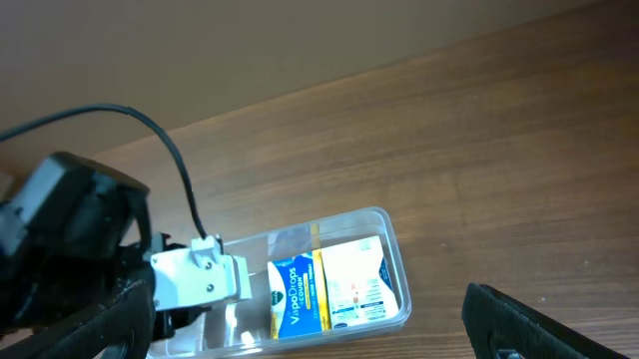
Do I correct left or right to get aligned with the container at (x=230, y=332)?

left

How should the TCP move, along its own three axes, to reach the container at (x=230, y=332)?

12.5 cm left, then 31.9 cm down, then 25.3 cm forward

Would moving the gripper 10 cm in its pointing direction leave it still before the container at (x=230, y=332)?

yes

